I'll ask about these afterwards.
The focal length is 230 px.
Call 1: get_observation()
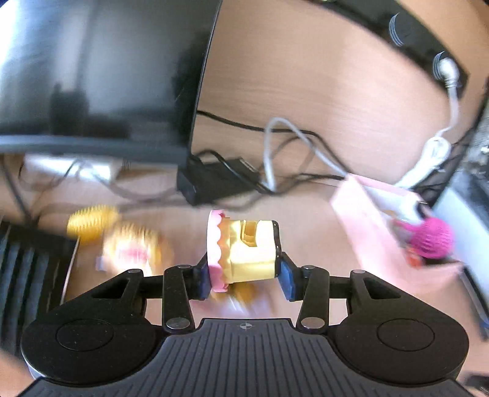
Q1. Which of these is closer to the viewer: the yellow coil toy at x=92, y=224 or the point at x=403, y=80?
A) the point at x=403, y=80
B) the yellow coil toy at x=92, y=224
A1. B

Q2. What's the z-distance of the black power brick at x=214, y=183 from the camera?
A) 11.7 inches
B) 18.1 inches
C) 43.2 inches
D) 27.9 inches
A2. A

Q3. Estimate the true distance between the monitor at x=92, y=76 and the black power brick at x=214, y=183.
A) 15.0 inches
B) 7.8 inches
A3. B

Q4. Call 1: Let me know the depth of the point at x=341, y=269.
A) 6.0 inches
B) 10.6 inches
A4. B

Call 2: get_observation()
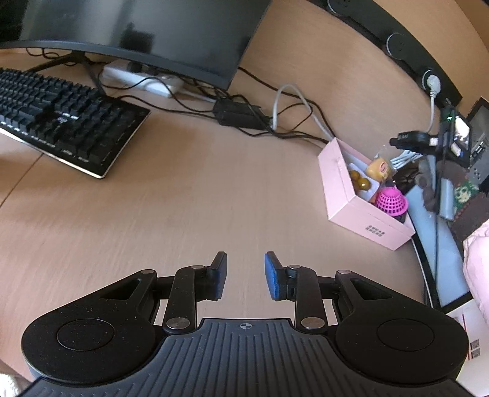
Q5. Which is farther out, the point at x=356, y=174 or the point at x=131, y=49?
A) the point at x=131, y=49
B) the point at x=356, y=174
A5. B

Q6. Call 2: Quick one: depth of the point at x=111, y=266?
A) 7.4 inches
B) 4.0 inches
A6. A

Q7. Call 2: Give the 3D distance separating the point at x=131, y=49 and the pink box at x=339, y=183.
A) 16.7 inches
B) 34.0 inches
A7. A

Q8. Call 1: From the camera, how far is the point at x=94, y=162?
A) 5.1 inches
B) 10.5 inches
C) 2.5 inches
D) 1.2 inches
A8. B

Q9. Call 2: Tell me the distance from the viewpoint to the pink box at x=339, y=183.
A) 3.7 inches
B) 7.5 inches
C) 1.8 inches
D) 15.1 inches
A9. D

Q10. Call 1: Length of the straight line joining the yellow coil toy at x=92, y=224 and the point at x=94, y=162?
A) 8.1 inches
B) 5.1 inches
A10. B

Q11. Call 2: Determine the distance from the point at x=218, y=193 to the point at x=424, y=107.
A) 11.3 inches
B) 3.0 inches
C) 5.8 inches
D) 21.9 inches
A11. D

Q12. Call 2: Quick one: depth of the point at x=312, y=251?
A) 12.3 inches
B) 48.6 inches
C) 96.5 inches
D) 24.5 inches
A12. A

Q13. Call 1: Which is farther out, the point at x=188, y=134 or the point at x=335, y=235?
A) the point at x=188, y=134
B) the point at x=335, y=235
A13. B

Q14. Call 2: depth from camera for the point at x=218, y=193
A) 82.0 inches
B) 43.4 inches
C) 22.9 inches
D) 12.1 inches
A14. D

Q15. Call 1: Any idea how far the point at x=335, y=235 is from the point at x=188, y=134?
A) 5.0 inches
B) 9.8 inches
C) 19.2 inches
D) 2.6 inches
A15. B

